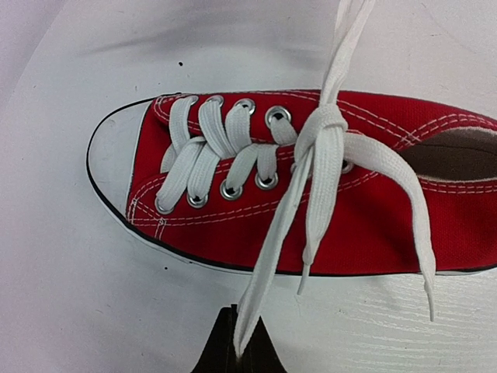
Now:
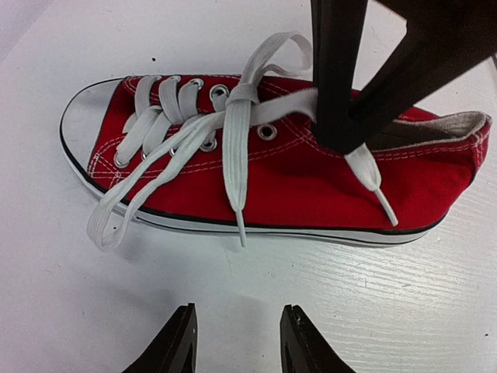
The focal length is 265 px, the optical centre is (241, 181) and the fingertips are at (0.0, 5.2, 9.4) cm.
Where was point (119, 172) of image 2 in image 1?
[164, 219]
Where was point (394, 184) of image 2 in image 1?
[480, 220]
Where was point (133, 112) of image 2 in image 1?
[170, 145]
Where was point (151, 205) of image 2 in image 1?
[206, 255]
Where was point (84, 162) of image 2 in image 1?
[120, 208]
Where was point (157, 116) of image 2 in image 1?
[200, 149]
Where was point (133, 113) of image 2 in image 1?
[169, 147]
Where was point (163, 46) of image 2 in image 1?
[187, 46]
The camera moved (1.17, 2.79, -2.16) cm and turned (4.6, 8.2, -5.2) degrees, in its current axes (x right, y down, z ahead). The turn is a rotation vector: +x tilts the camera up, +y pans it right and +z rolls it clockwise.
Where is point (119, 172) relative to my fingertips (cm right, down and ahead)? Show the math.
In image 1: (164, 219)
Lens distortion: small
Without the rotation = (164, 219) rotated by (-4.6, -8.2, 5.2) degrees = (115, 234)
Parallax in y = 234 − 172 = 62 px
Pixels from centre = 234 − 181 = 53 px
Depth = (focal length × move down − pixels from centre × move ahead) ÷ parallax = (265 × 2.79 − 53 × (-2.16)) ÷ 62 = (739.35 − (-114.48)) ÷ 62 = 853.83 ÷ 62 = 13.8 cm
Right of the camera ≈ -6.8 cm
Down from the camera ≈ -0.5 cm
Offset = (right, down, depth) − fingertips = (-6.8, -0.5, 13.8) − (0.0, 5.2, 9.4) = (-6.8, -5.7, 4.4) cm
Between the fingers? no
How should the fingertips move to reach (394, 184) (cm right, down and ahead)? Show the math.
In image 1: (480, 220)
Lens distortion: too large to triangulate
Depth by eye ≈ 10.2 cm
Right of the camera ≈ 6.7 cm
Down from the camera ≈ 0.1 cm
Offset = (right, down, depth) − fingertips = (6.7, 0.1, 10.2) − (0.0, 5.2, 9.4) = (6.7, -5.1, 0.8) cm
Between the fingers? no
